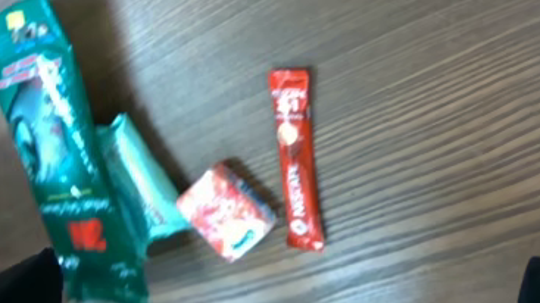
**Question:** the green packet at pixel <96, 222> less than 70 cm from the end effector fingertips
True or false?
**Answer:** true

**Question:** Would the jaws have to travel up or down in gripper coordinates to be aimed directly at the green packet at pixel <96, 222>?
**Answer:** down

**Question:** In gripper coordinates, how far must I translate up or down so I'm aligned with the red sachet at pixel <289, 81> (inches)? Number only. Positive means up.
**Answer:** -3

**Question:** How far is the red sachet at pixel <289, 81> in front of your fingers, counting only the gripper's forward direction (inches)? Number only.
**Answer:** 11

